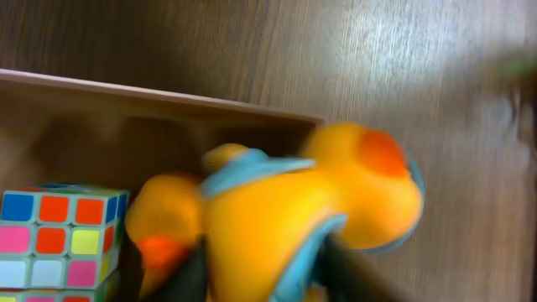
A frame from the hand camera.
Distance from the claw tips to the block @ column 18, row 235 is estimated at 16.0cm.
